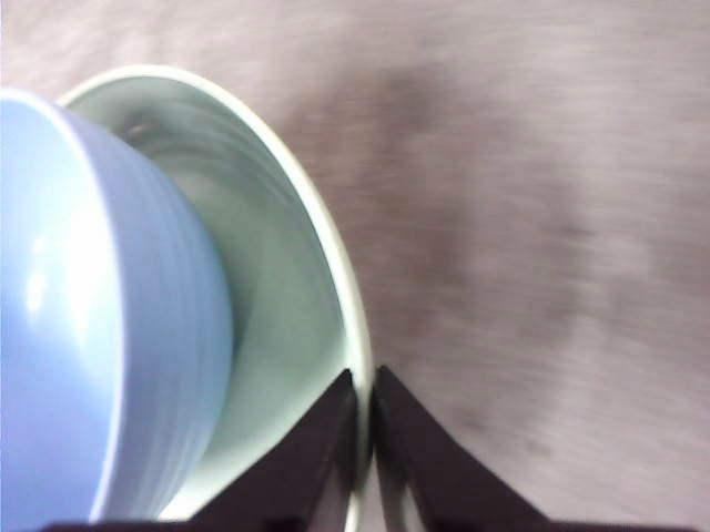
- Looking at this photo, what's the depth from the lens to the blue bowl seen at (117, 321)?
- 11.3 centimetres.
